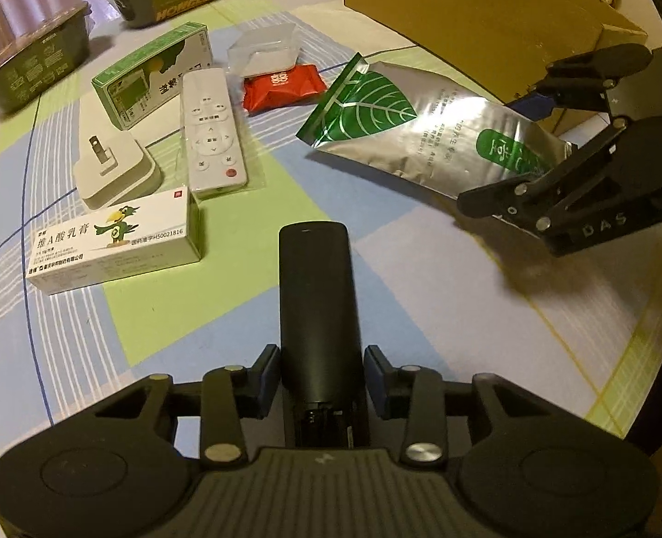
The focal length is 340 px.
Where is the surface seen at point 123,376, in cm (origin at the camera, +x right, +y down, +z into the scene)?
(-11.5, 6.0, 15.9)

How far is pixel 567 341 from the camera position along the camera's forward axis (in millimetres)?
172

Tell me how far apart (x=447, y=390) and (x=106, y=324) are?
7.40 inches

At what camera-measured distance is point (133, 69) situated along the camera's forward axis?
21.7 cm

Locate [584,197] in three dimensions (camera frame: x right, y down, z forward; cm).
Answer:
(10.1, -2.8, 10.6)

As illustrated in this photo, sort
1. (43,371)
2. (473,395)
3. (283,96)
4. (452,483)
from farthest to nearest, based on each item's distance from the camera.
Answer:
(283,96), (43,371), (473,395), (452,483)

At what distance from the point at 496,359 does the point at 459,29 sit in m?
0.300

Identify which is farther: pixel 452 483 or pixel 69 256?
pixel 69 256

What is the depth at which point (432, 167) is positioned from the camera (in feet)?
0.616

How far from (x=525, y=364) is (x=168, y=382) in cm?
17.7

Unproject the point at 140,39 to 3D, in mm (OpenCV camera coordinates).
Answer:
(-265, -323, 344)

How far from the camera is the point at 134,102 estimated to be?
24.0 centimetres

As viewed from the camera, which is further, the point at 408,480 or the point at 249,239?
the point at 249,239

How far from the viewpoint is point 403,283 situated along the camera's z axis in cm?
18.9

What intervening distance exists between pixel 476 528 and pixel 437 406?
0.129ft

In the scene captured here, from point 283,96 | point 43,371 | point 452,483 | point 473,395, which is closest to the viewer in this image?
point 452,483

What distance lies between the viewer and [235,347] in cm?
17.1

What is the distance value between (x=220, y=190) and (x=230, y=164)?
0.064 feet

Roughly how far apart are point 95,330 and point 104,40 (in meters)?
0.489

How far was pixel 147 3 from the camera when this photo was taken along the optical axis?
32.3cm

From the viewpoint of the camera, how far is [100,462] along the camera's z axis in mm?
47

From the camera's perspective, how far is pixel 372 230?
204 millimetres
